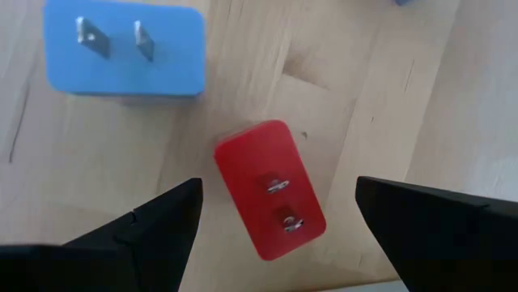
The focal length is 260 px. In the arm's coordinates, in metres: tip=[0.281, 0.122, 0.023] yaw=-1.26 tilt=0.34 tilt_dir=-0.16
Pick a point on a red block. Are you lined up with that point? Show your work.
Red block: pixel (256, 155)
Going straight down, the gripper lands at: (284, 190)
Error right in the picture ≈ -0.015 m
Error up in the picture ≈ 0.016 m
Picture right, in the arm's axes = (cos(yaw), sin(yaw)) = (cos(-1.26), sin(-1.26)) = (0.306, -0.952)
Picture up, in the arm's axes = (-sin(yaw), cos(yaw)) = (0.952, 0.306)
Move = error right × picture right + error up × picture up = -0.015 × (0.306, -0.952) + 0.016 × (0.952, 0.306) = (0.011, 0.019) m
Target = tip + move = (0.281, 0.122) + (0.011, 0.019) = (0.292, 0.141) m
Distance to move = √(0.011² + 0.019²) = 0.022 m
Lined up (within 0.02 m)? 0.022 ≥ 0.02, so no
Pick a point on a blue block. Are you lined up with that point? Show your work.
Blue block: pixel (83, 73)
Going straight down, the gripper lands at: (284, 190)
Error right in the picture ≈ -0.067 m
Error up in the picture ≈ 0.041 m
Picture right, in the arm's axes = (cos(yaw), sin(yaw)) = (cos(-1.26), sin(-1.26)) = (0.306, -0.952)
Picture up, in the arm's axes = (-sin(yaw), cos(yaw)) = (0.952, 0.306)
Move = error right × picture right + error up × picture up = -0.067 × (0.306, -0.952) + 0.041 × (0.952, 0.306) = (0.019, 0.076) m
Target = tip + move = (0.281, 0.122) + (0.019, 0.076) = (0.300, 0.198) m
Distance to move = √(0.019² + 0.076²) = 0.078 m
Lined up (within 0.02 m)? 0.078 ≥ 0.02, so no
